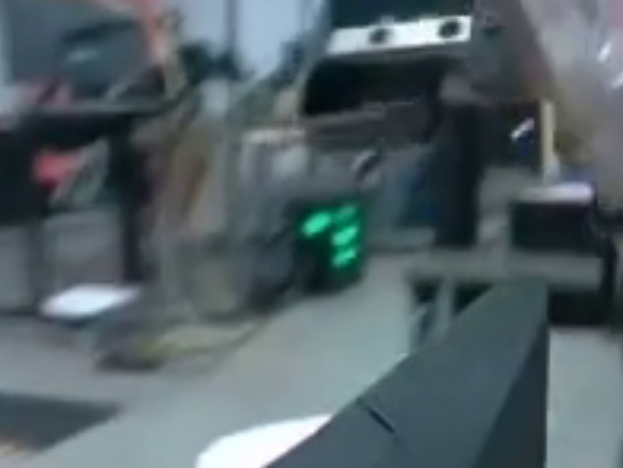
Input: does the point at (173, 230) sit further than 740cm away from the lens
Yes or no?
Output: No
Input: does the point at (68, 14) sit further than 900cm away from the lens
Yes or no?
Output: No
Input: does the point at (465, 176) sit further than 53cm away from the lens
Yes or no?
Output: Yes
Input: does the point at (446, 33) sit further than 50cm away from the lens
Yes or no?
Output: No
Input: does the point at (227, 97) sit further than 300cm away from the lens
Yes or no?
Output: Yes
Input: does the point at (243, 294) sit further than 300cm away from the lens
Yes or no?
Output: Yes
